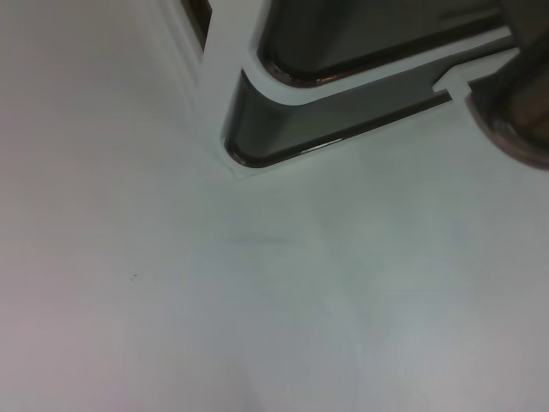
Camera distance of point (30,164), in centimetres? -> 26.8 centimetres
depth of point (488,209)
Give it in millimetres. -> 297 millimetres
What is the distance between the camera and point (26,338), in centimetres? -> 25.8 centimetres
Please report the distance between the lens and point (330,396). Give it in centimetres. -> 27.2 centimetres
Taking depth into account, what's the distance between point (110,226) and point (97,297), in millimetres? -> 36 millimetres
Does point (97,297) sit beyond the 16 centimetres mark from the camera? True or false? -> True
